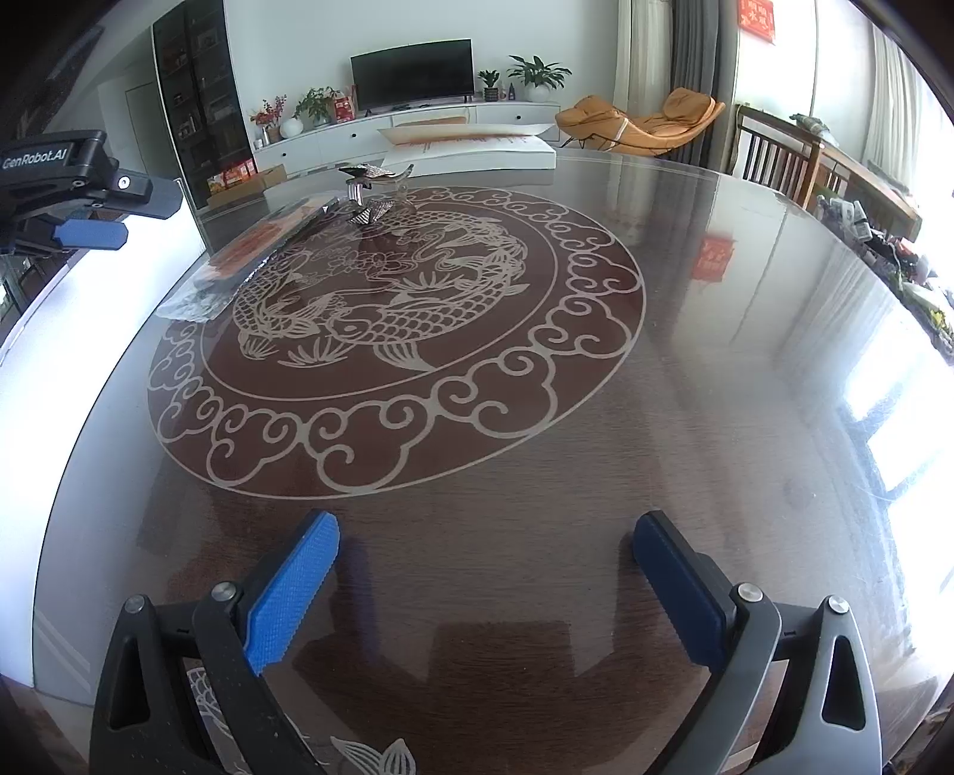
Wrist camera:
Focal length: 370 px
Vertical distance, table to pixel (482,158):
15 millimeters
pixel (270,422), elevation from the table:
0 millimeters
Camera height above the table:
117 millimeters
